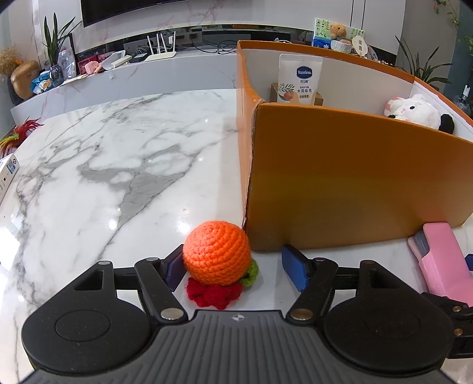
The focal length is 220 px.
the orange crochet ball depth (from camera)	5in.
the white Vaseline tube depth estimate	7in.
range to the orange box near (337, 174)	4in.
